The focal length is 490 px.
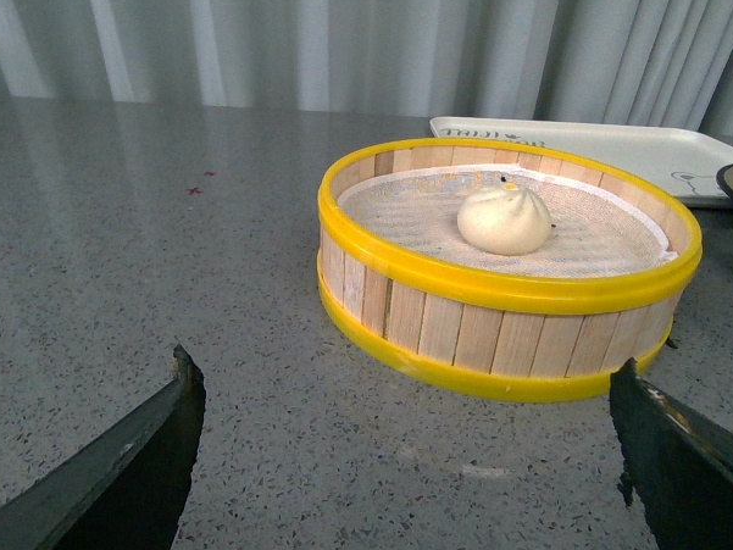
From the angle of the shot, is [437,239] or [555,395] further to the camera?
[437,239]

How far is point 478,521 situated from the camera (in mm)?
180

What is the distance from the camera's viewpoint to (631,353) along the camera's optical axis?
0.235m

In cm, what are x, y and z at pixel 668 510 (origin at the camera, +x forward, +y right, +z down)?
(8.3, 5.2, 4.0)

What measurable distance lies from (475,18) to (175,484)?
746 millimetres

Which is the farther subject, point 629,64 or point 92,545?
point 629,64

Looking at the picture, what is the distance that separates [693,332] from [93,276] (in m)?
0.377

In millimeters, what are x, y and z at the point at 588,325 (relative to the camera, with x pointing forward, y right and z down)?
(213, 97, 22)

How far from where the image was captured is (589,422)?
225 mm

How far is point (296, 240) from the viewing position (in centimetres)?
36.7

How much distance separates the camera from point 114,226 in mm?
376

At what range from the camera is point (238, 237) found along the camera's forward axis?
36.8 centimetres

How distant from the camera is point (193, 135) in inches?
23.52

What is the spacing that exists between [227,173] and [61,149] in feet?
0.673

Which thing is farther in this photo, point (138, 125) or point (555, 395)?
point (138, 125)

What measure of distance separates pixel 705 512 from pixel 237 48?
2.480ft

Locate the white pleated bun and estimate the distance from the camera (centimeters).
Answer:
(504, 220), 29.1 centimeters

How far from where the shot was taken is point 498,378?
0.745 ft

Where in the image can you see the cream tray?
[653, 146]

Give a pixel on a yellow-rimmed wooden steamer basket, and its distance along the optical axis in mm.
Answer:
(506, 339), 216 mm
